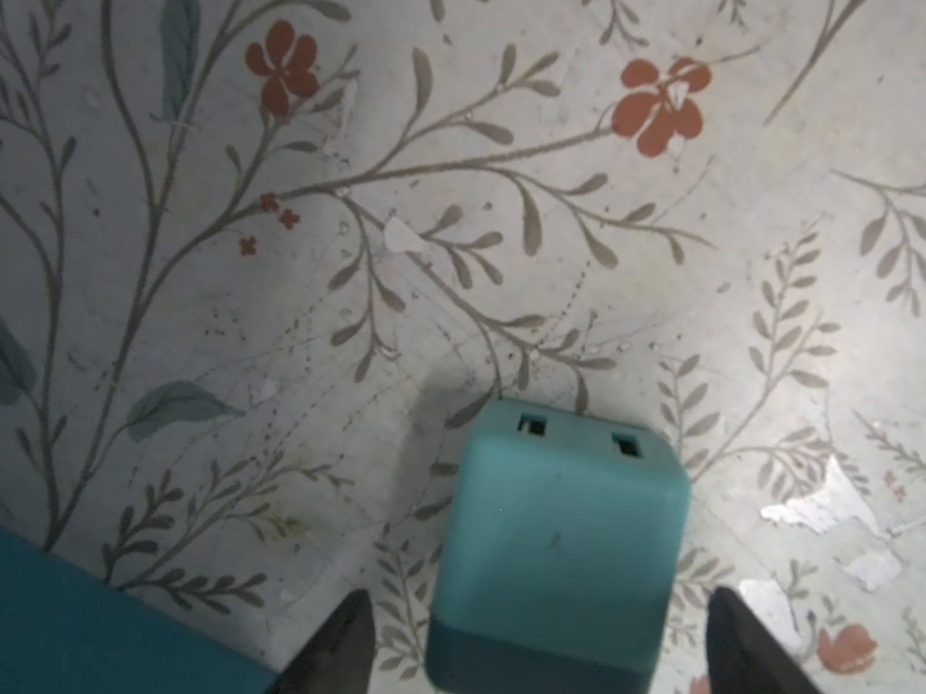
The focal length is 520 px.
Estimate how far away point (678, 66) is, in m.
0.100
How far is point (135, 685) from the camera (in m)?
0.108
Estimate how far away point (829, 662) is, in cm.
11.4
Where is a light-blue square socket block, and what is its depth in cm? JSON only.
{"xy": [575, 491], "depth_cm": 8.7}
